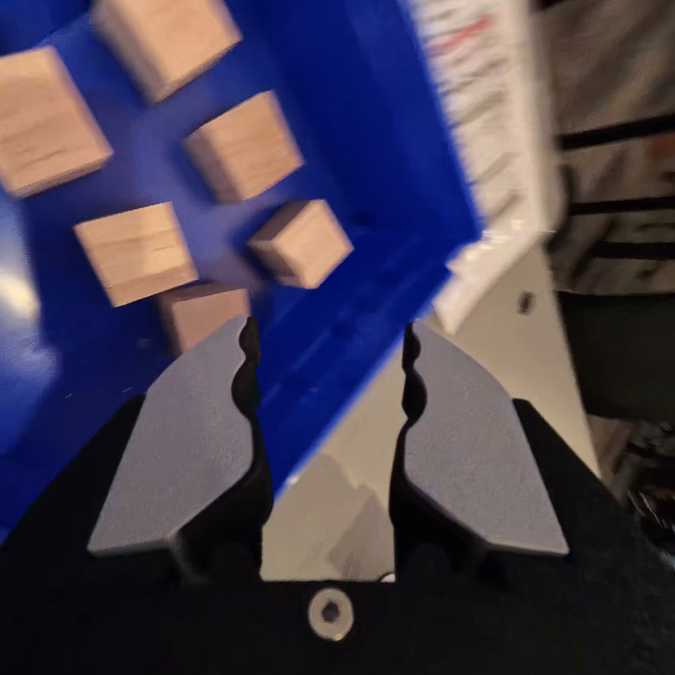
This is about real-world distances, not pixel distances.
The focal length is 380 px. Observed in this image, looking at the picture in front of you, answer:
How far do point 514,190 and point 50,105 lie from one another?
40.3 cm

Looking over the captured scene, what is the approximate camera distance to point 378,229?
0.28 meters

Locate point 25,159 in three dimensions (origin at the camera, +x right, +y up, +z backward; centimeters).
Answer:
(-12.3, 6.9, -14.9)

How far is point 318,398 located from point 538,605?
6.37 inches

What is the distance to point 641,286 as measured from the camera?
2.74m

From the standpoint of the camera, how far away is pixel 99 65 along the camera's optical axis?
18.7 cm

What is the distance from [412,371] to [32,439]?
0.712ft

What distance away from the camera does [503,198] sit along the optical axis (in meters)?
0.40

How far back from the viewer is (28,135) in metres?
0.15

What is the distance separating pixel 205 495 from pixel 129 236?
0.15 m

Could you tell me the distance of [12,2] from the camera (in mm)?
141

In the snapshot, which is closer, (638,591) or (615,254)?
(638,591)

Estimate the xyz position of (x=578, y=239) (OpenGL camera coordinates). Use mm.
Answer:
(1262, 505, -2023)

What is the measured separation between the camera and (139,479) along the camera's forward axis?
0.07 meters

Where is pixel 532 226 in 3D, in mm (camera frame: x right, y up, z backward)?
(226, 127, -447)

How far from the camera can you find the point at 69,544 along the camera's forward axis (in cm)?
5.7

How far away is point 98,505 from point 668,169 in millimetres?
3456

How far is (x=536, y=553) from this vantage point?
0.193 feet

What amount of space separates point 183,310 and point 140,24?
122 millimetres
